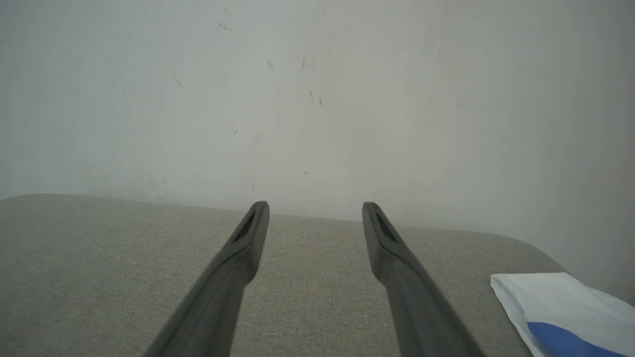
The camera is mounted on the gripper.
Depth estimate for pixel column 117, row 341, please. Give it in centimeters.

20.2 centimeters

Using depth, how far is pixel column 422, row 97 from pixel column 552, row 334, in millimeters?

378 millimeters

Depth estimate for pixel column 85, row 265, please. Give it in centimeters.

28.1 centimeters

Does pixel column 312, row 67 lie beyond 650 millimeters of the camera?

no

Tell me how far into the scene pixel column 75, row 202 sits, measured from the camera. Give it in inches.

18.2 inches

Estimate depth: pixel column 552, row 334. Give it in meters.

0.207 meters

